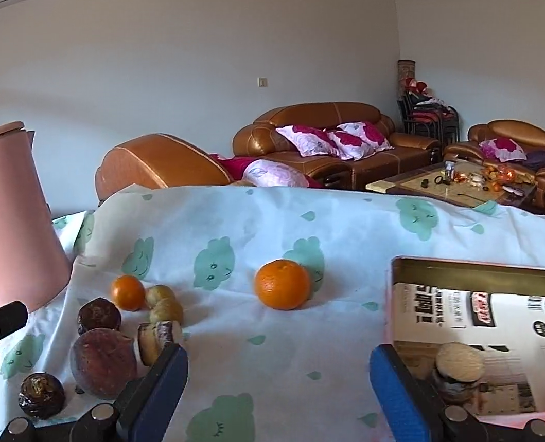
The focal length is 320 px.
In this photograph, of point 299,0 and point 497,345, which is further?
point 299,0

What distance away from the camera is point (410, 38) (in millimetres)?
3795

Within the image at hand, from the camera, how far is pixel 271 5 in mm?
2608

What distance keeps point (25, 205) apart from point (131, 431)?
339 millimetres

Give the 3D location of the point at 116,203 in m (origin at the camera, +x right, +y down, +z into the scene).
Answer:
(-0.206, -0.028, 0.385)

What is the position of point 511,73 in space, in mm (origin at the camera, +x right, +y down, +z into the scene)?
(2990, -2036, 2865)

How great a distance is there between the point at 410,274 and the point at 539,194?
127.15 inches

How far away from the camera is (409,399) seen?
0.231ft

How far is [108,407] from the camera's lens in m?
0.064

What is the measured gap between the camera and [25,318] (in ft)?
0.530

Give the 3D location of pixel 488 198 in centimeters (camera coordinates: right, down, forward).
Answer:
(116.1, -16.2, 142.3)

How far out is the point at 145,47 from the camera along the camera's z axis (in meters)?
2.039

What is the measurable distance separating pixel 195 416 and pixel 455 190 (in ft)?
5.812

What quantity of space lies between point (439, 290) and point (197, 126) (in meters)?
2.540

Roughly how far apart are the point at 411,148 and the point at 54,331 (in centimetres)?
341.7

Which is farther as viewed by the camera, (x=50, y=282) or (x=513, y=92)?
(x=513, y=92)

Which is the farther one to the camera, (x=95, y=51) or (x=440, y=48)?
(x=440, y=48)

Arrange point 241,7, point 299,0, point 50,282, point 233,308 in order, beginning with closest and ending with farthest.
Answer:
point 233,308 < point 50,282 < point 241,7 < point 299,0

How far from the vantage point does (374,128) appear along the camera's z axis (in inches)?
122.23

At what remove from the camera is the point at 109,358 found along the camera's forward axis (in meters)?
0.169

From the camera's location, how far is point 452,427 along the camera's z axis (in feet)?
0.186

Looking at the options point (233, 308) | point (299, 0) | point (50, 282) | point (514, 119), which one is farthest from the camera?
point (514, 119)

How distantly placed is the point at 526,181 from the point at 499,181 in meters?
0.391
